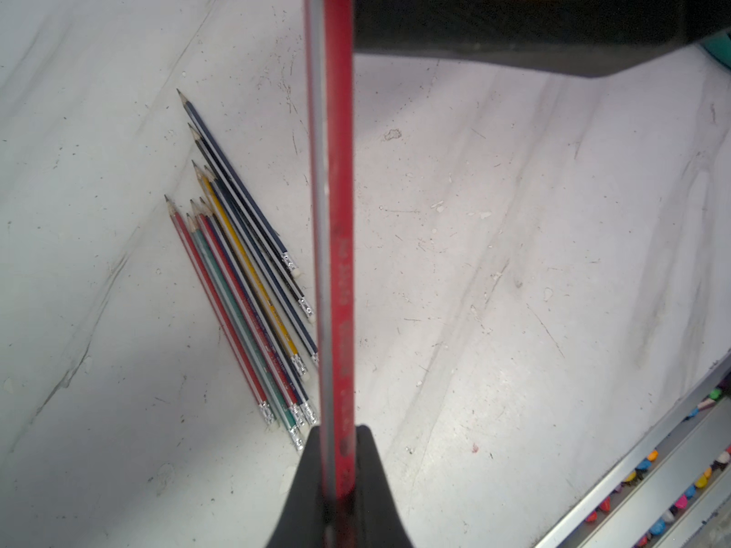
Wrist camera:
**Question:** How far off is pixel x=480, y=492 from whoever took this picture?
**Answer:** 21.8 centimeters.

**Question:** Under 36 centimeters from the camera, pixel x=609, y=468? Yes or no?
**Answer:** Yes

**Question:** Pixel x=157, y=18 — depth?
**Answer:** The depth is 26.7 centimeters.

